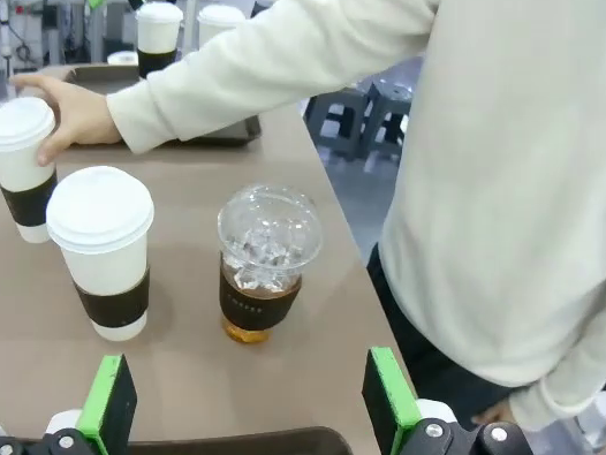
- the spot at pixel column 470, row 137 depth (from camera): 0.387 meters
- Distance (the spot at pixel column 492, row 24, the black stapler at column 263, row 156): No black stapler visible
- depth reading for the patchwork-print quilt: Not in view
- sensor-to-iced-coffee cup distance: 0.325 meters
